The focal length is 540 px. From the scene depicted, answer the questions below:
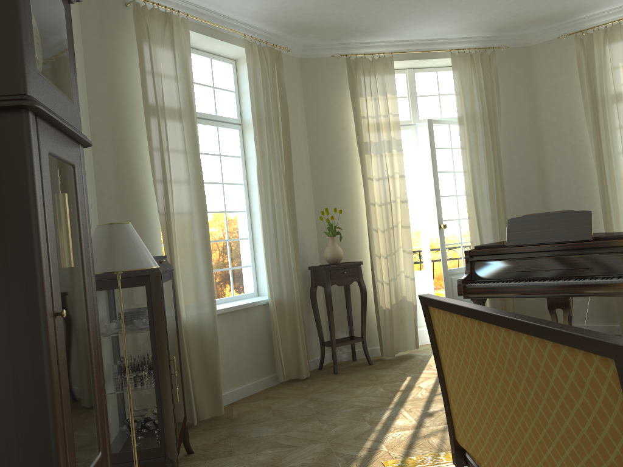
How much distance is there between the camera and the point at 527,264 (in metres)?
4.79

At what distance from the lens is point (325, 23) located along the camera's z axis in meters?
5.54

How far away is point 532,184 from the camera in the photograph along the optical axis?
6.51 m

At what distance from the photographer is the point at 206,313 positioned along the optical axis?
174 inches

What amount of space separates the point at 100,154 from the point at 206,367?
188 centimetres

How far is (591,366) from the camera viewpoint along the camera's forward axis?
130cm

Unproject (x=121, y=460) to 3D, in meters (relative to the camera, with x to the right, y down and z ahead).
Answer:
(-1.07, 1.28, 3.04)

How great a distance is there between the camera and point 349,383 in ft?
16.9

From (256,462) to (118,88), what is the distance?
297 centimetres

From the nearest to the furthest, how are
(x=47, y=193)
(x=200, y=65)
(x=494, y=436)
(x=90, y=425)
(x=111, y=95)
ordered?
(x=47, y=193) → (x=90, y=425) → (x=494, y=436) → (x=111, y=95) → (x=200, y=65)

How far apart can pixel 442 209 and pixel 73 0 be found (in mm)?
5090

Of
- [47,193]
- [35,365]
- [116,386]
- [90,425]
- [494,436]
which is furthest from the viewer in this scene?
[116,386]

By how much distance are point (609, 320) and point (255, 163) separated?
4375mm

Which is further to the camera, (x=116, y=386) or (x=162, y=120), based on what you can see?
(x=162, y=120)

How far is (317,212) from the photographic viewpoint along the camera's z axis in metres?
6.16

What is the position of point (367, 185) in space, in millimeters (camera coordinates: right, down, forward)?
(637, -541, 6111)

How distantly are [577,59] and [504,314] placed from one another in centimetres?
547

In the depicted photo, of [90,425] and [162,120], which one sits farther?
[162,120]

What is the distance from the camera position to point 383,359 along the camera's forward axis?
6.03 m

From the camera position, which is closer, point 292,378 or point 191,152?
point 191,152

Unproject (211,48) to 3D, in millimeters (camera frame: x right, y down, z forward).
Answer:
(-1001, -1846, 5395)

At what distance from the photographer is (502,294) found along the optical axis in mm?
4725

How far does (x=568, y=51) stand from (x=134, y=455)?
245 inches
